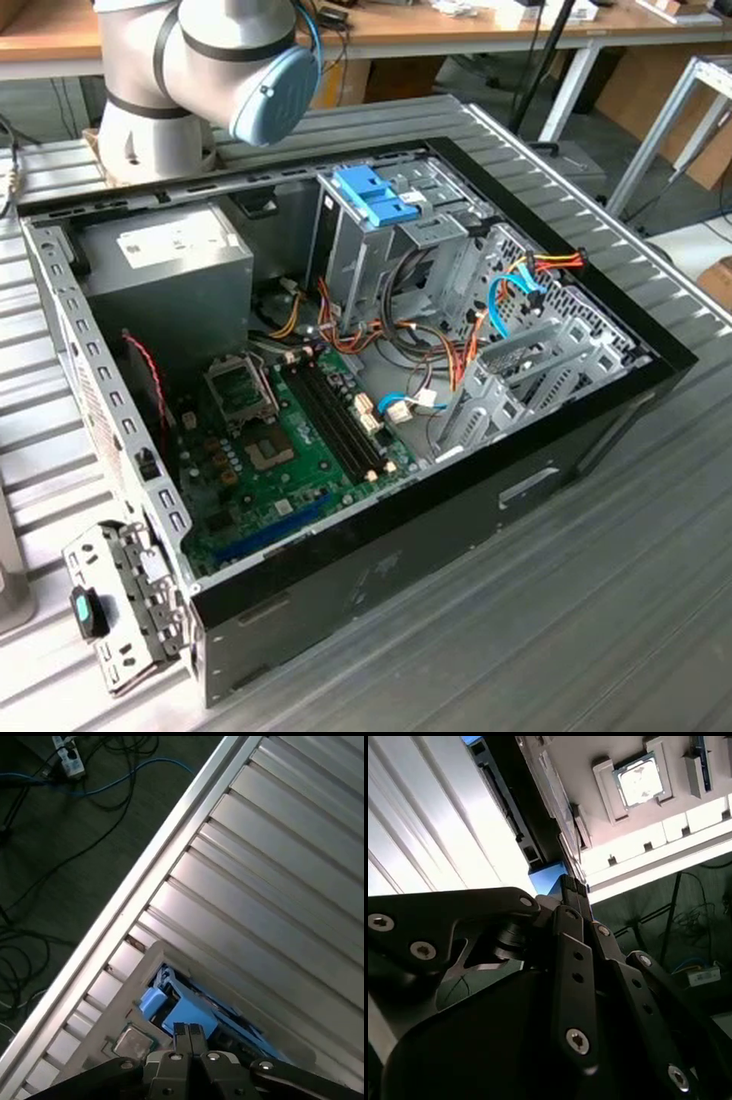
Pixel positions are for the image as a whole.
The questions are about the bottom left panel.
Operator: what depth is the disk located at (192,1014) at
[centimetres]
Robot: about 17.2 cm
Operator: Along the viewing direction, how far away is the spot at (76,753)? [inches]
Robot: about 44.6 in
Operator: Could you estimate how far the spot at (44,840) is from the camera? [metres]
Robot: about 1.144 m
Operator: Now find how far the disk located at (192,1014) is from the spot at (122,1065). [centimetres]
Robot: about 7.4 cm
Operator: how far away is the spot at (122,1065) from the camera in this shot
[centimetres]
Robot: about 10.2 cm
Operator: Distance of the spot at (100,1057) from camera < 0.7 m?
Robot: yep
